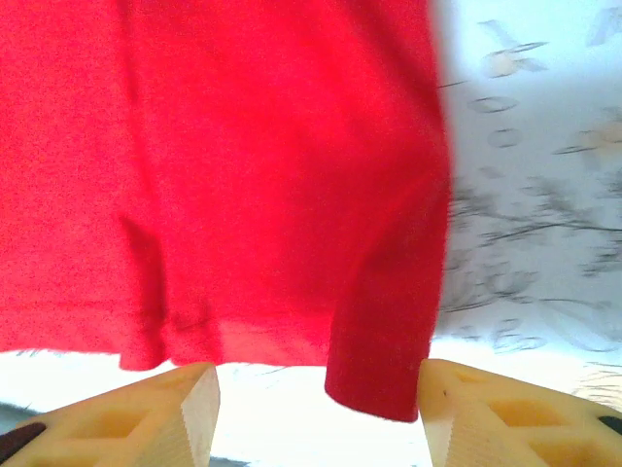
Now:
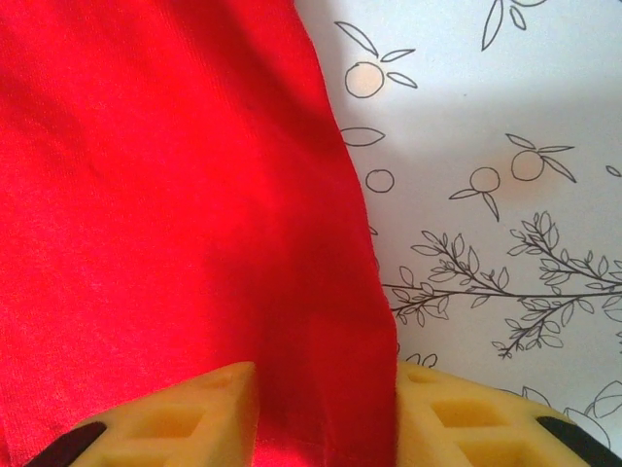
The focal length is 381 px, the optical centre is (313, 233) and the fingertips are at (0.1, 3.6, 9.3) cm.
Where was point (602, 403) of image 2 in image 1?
out of view
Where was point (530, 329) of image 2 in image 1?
[615, 255]
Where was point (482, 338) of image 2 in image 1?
[574, 261]
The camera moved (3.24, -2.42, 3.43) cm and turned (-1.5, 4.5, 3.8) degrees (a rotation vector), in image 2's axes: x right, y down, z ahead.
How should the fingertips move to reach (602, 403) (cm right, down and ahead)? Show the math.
In image 1: out of view, so can't triangulate
Depth by eye ≈ 8.7 cm
Right of the camera = (x - centre x) * depth / focal length = (602 - 313) * 8.7 / 381 = 6.6 cm
Down from the camera = (y - centre y) * depth / focal length = (403 - 233) * 8.7 / 381 = 3.9 cm
Offset = (right, down, depth) - fingertips = (6.6, 3.9, 8.7) - (0.1, 3.6, 9.3) = (6.5, 0.3, -0.6) cm
Between the fingers? no
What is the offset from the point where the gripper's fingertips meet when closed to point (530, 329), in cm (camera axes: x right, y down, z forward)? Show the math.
In image 1: (615, 255)
Lens distortion: small
With the camera's turn undone = (615, 255) rotated by (1.5, -4.5, -3.8) degrees = (569, 226)
Parallax in y = 226 - 329 = -103 px
Pixels from centre = 226 - 233 = -7 px
Depth = (focal length * move down - pixels from centre * move ahead) / parallax = (381 * (-2.42) - (-7) * 3.43) / (-103) = (-922.02 - (-24.01)) / (-103) = -898.01 / (-103) = 8.7 cm
Right of the camera = (x - centre x) * depth / focal length = (530 - 313) * 8.7 / 381 = 5.0 cm
Down from the camera = (y - centre y) * depth / focal length = (329 - 233) * 8.7 / 381 = 2.2 cm
Offset = (right, down, depth) - fingertips = (5.0, 2.2, 8.7) - (0.1, 3.6, 9.3) = (4.9, -1.4, -0.6) cm
Between the fingers? maybe
